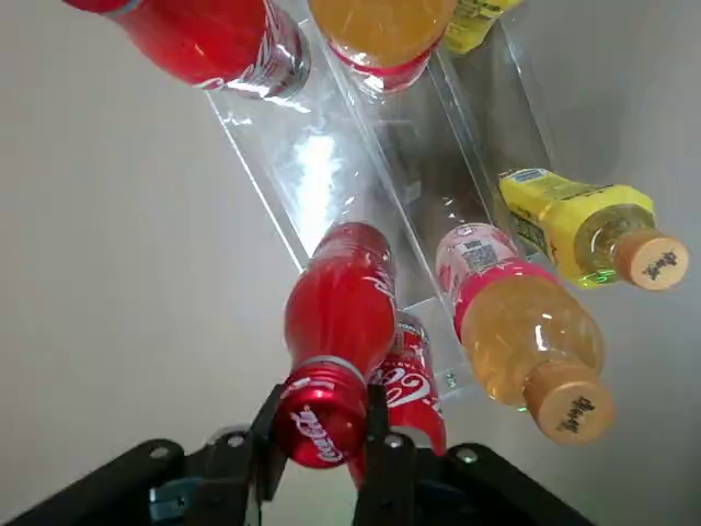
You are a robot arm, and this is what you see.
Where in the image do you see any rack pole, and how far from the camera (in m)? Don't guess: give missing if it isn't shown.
missing
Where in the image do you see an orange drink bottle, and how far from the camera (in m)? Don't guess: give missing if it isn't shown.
(x=527, y=330), 0.202 m
